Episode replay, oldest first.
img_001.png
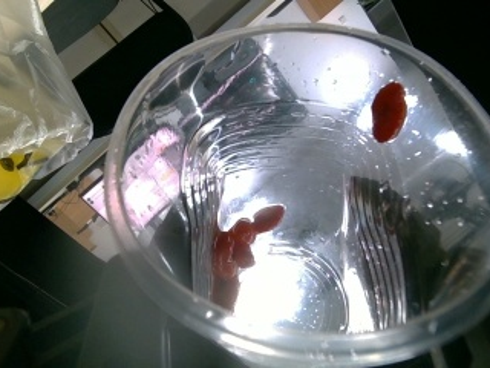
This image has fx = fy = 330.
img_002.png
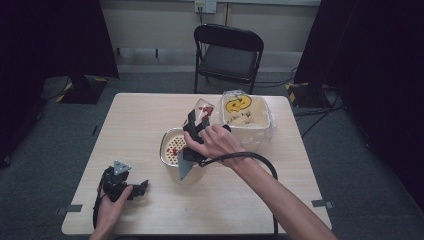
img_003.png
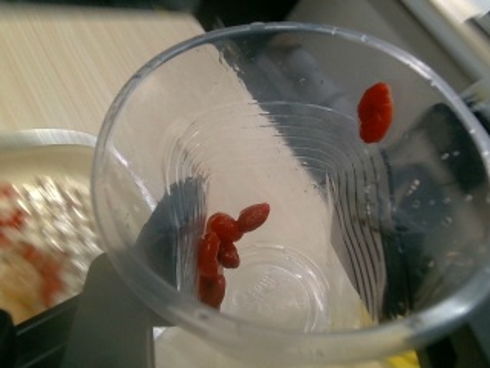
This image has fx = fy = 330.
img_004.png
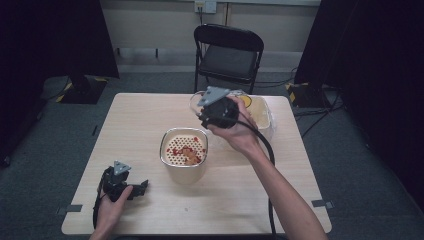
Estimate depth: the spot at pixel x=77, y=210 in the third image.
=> 0.224 meters
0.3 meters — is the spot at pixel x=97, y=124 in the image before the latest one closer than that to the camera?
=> no
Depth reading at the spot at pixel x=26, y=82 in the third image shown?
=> 0.381 meters
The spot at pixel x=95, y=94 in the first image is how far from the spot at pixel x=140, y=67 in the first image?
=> 0.136 meters
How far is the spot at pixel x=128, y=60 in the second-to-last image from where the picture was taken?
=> 0.474 meters
